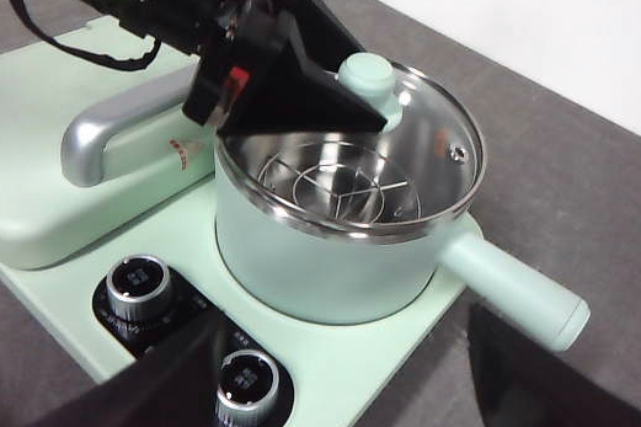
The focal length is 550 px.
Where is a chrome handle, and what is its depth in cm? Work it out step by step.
Position in the image: (85, 138)
Endpoints: (63, 174), (164, 75)
Size in the image = sqrt((164 - 63)^2 + (174 - 75)^2) = 141 px
Real size: about 8.5 cm
Depth = focal length * real size / size in the image = 550 * 8.5 / 141 = 33.2 cm
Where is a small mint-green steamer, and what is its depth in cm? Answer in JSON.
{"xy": [337, 224], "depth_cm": 27.0}
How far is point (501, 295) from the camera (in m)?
0.30
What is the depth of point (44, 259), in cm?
31.7
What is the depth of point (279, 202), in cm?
27.4
